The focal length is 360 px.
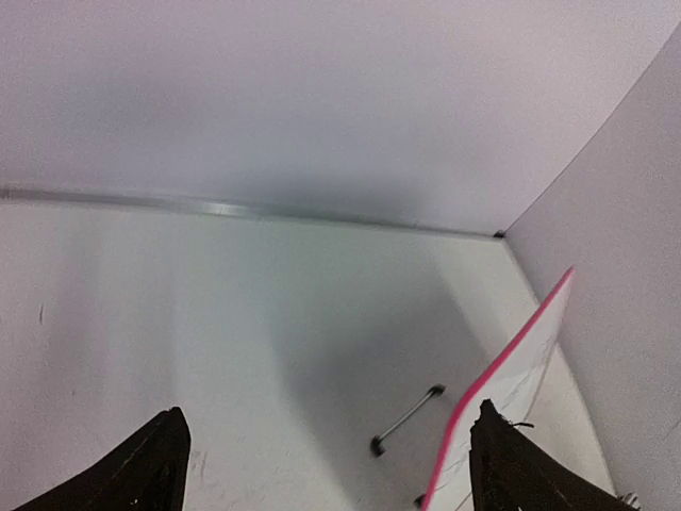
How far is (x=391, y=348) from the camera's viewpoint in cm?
49.5

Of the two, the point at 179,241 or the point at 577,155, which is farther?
the point at 577,155

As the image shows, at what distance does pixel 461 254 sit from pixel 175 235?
0.520m

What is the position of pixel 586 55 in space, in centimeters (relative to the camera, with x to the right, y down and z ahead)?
(45.8, -34.6, 47.4)

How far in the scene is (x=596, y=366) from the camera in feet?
2.058

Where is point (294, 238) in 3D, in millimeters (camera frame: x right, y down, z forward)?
(-56, -15, 547)

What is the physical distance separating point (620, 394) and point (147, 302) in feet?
2.927

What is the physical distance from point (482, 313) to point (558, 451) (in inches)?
11.88

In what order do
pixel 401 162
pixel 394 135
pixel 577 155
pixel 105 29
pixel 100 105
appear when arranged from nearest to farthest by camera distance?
pixel 105 29 < pixel 100 105 < pixel 394 135 < pixel 401 162 < pixel 577 155

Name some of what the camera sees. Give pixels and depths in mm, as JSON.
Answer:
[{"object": "thin metal support rod", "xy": [407, 418], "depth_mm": 437}]

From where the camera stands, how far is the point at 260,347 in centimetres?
42.4

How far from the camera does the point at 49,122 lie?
39.5 cm

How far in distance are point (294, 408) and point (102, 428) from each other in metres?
0.219

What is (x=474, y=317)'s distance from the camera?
59.6 cm

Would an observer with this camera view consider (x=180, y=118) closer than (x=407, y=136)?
Yes

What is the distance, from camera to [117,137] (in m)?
0.454

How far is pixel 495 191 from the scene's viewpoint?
29.81 inches

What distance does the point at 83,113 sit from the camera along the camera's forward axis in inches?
15.97
